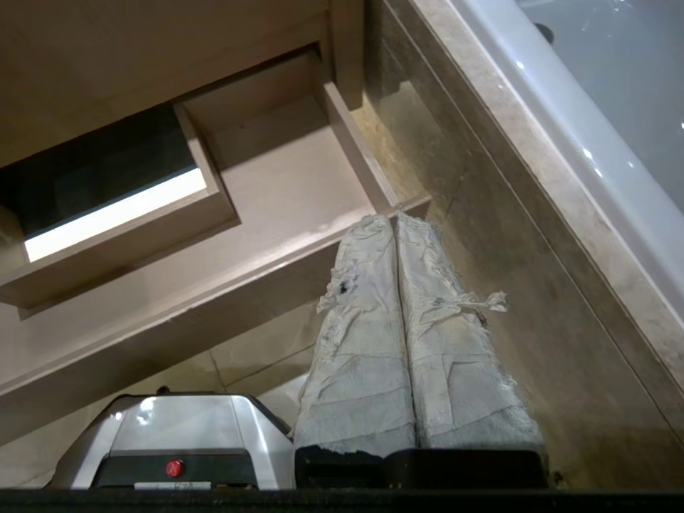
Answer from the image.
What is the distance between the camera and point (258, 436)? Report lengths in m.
0.764m.
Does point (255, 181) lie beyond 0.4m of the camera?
Yep.
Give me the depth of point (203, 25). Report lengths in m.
0.657m.
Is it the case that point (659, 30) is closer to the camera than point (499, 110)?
Nope.
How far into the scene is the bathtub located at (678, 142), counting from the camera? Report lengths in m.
0.877m.
